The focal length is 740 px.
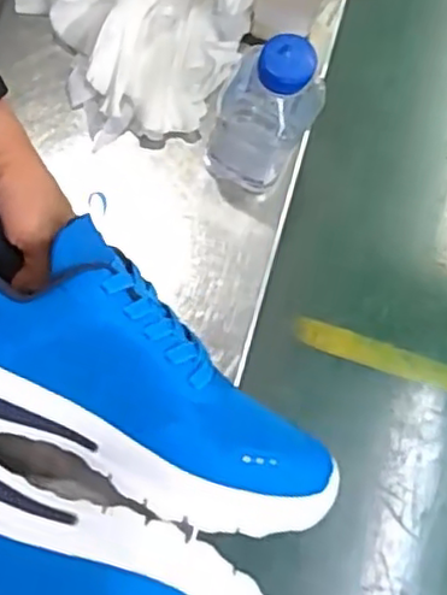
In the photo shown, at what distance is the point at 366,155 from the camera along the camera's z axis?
596 mm

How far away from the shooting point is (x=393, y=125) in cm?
60.5

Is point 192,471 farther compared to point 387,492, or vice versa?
point 387,492

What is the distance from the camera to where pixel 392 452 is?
1.863ft

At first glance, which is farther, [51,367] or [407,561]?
[407,561]

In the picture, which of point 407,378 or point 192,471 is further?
point 407,378

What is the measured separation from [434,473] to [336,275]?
145 millimetres

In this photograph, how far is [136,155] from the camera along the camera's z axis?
0.552 metres

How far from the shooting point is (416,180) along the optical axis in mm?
600

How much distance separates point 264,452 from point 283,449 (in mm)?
13

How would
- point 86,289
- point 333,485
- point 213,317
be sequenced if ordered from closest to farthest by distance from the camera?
1. point 86,289
2. point 333,485
3. point 213,317

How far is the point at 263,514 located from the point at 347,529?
0.166m

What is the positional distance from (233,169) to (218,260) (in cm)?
6.8

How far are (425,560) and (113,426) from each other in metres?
0.262

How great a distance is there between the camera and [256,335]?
1.849ft

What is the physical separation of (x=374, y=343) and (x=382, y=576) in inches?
5.83

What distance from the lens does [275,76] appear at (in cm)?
40.7

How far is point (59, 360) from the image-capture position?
0.393m

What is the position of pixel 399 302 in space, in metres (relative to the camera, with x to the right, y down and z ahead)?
(0.127, 0.000, 0.583)

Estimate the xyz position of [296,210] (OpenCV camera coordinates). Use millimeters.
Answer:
(55, -68, 571)

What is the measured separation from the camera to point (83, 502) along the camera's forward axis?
0.412m

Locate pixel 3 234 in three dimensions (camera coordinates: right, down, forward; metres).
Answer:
(-0.127, -0.035, 0.416)

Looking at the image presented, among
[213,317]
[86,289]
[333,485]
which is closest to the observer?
[86,289]
